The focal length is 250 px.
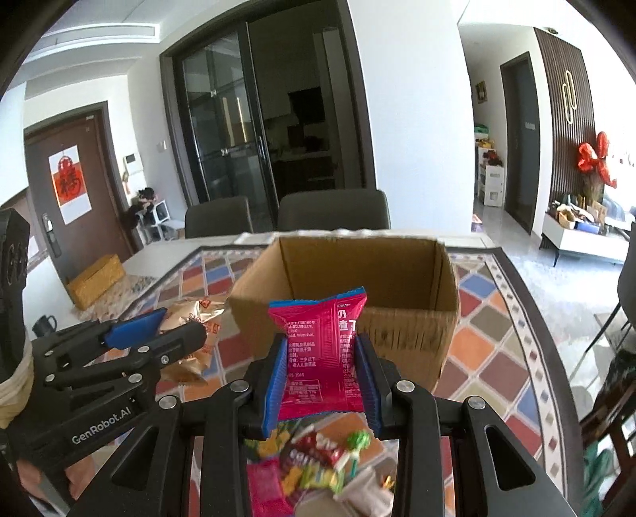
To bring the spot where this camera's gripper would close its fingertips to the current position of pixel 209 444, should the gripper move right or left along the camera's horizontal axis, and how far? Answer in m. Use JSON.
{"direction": "left", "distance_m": 0.029}

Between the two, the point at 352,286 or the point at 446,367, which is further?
the point at 352,286

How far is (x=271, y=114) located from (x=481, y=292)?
3724 millimetres

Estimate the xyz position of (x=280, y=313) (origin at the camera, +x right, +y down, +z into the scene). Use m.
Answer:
(-0.022, 0.022, 0.130)

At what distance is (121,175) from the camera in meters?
1.56

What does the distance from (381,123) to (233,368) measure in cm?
133.1

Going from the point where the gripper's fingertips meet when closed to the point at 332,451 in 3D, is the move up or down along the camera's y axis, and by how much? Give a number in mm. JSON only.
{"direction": "down", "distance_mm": 149}

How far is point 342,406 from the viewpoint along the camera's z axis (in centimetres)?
10.8

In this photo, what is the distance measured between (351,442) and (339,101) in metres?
1.65

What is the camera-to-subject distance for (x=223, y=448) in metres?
0.05

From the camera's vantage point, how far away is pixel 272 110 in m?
3.00

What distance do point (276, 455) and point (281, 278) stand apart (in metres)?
0.25

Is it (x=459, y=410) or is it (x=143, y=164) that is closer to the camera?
(x=459, y=410)

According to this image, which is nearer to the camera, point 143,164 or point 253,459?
point 253,459

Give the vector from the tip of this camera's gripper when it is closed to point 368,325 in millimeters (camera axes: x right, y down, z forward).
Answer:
(38, 7, 69)

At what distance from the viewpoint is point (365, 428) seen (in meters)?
0.24

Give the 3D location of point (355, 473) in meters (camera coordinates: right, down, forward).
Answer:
(0.036, 0.211, 0.194)

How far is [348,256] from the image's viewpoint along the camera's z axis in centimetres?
33.6

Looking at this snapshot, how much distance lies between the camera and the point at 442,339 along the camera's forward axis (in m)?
0.18

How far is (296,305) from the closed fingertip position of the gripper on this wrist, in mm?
25

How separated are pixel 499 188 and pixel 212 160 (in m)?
3.51

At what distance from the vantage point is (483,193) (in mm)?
2824

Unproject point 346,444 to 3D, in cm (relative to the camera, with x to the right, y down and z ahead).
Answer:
(2.9, 19.2, 22.6)

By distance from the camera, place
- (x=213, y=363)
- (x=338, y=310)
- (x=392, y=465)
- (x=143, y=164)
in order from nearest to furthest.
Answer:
(x=338, y=310) → (x=392, y=465) → (x=213, y=363) → (x=143, y=164)

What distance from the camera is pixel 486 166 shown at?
256.1 centimetres

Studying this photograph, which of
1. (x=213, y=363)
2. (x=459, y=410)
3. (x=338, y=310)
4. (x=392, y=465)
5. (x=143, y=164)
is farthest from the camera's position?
(x=143, y=164)

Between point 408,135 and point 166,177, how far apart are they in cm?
194.1
